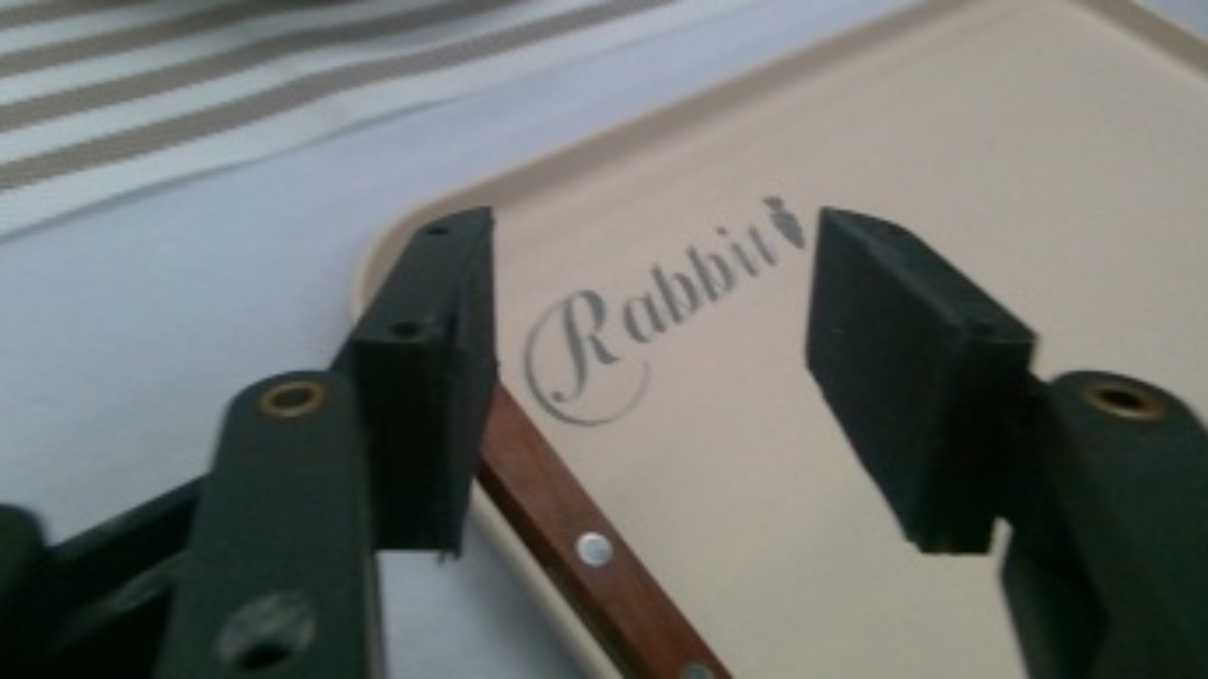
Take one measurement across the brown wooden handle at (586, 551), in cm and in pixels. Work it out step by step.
True size ≈ 1.4 cm
Edge pixels: (550, 580), (614, 530)
Size in pixels = sqrt((614 - 550)^2 + (580 - 530)^2) = 81 px
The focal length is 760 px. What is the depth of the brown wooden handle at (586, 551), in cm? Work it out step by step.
Depth = focal length * true size / size in pixels = 760 * 1.4 / 81 = 13.1 cm
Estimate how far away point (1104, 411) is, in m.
0.067
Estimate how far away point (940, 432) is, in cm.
7.6
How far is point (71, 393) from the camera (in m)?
0.153
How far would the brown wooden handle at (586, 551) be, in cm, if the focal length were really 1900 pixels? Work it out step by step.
Depth = focal length * true size / size in pixels = 1900 * 1.4 / 81 = 32.8 cm
